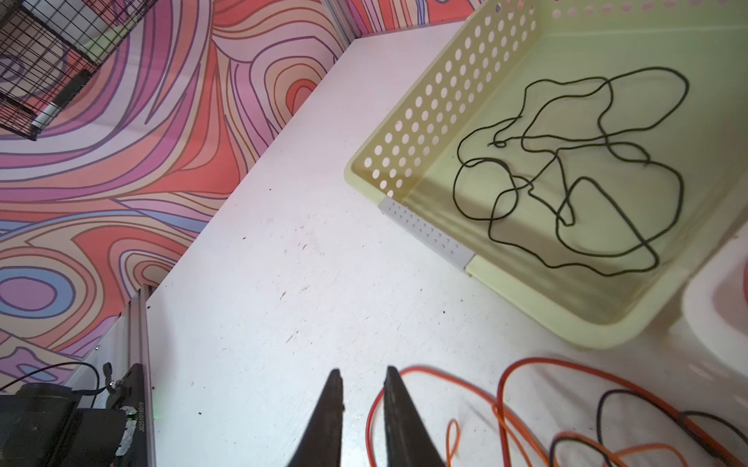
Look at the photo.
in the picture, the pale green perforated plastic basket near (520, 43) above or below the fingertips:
Above.
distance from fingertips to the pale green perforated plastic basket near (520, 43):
14.3 inches.
